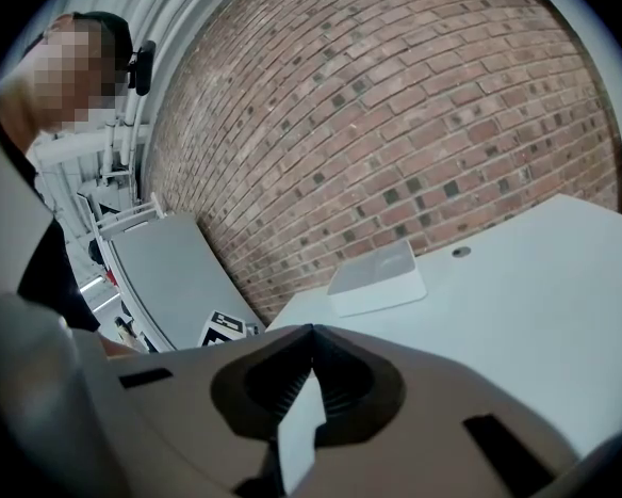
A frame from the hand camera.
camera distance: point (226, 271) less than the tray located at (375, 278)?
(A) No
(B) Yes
A
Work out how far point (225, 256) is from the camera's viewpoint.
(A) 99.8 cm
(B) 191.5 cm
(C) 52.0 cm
A
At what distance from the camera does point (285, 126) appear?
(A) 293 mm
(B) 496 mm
B
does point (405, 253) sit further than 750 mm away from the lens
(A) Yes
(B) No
B
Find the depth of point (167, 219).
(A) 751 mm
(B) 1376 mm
A
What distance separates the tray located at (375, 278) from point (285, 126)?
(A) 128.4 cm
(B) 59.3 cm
B
